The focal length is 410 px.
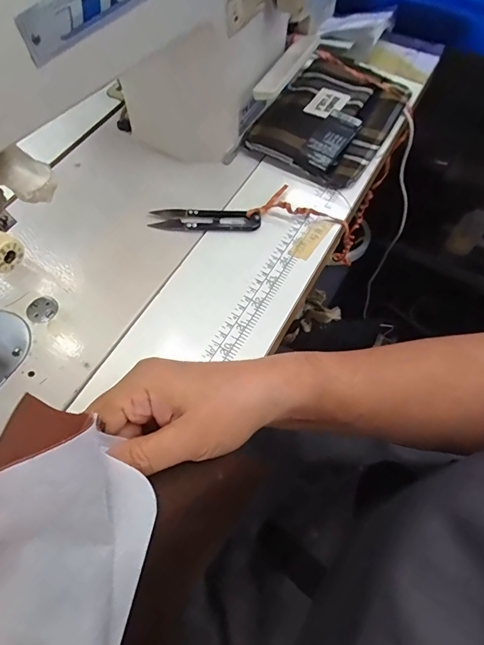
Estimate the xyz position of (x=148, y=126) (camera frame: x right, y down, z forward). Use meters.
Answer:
(-0.093, -0.197, 0.412)

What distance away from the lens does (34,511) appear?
207 millimetres

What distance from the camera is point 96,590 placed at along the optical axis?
8.23 inches

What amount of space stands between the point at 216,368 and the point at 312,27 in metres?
0.394

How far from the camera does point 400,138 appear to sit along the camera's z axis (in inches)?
19.23

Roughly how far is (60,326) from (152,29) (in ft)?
0.768

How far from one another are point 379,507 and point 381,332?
0.867m

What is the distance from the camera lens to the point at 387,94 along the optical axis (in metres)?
0.476

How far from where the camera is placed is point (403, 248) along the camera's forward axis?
3.350 feet

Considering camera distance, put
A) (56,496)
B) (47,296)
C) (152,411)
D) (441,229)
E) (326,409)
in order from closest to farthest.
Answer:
(56,496)
(152,411)
(326,409)
(47,296)
(441,229)

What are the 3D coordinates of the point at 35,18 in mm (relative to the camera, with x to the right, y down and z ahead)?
(-99, -145, 197)

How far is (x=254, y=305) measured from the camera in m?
0.345

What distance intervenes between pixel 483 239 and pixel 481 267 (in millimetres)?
81

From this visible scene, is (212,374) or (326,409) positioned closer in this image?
(212,374)

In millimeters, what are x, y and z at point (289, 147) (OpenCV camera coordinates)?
(48, -178, 417)

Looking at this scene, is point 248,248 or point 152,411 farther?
point 248,248

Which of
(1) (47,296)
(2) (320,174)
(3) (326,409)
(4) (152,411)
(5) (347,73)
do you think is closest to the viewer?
(4) (152,411)

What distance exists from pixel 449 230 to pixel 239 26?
87.2 centimetres

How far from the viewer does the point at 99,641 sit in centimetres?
20.2

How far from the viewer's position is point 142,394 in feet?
0.755

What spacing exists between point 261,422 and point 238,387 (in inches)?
1.07

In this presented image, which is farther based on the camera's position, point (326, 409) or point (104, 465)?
point (326, 409)

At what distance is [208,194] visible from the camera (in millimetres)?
440
